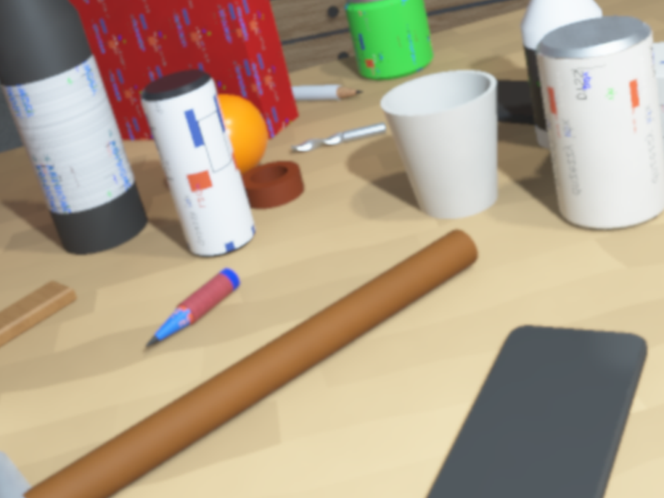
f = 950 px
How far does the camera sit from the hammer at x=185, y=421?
19.7 inches
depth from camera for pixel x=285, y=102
36.1 inches
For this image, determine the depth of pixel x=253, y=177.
30.9 inches
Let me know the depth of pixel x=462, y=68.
37.6 inches
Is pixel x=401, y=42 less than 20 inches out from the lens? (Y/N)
N
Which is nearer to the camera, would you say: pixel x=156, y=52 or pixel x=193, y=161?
pixel x=193, y=161
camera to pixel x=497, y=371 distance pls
19.8 inches
